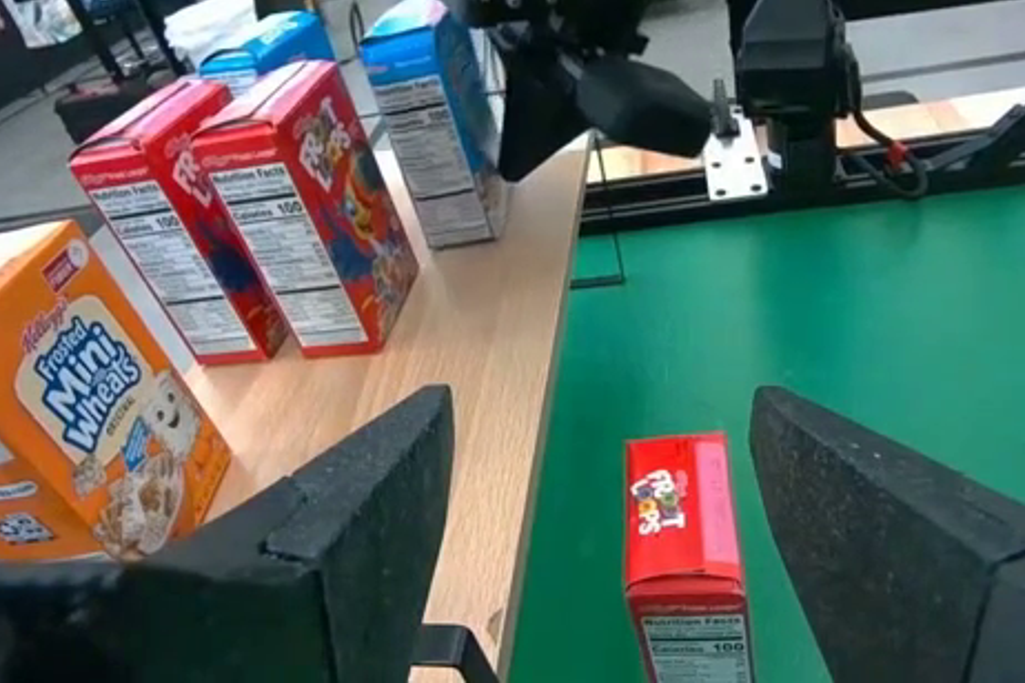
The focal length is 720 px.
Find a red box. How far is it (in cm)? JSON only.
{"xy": [136, 171], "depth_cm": 30.1}
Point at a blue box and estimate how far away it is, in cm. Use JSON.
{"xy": [415, 47], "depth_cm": 33.7}
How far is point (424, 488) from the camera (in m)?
0.088
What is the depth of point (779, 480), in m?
0.095
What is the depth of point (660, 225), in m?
0.650
